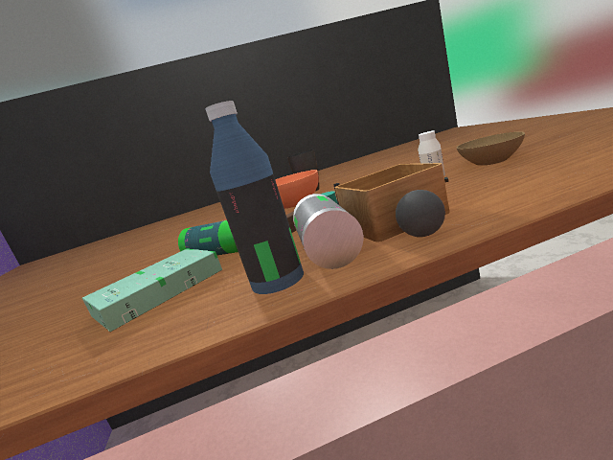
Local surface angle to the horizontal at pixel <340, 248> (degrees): 90
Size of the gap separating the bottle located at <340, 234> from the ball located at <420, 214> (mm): 48
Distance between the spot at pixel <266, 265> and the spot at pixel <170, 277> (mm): 162
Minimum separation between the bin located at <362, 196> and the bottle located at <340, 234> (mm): 4
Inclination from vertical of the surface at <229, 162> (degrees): 25
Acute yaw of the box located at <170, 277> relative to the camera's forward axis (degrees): 48
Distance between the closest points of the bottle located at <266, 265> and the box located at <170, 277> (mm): 98
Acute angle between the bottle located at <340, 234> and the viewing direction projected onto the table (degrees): 3
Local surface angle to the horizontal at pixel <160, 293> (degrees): 90
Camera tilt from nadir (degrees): 74
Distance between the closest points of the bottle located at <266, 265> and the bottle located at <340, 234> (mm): 8
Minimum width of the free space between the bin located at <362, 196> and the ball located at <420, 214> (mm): 4
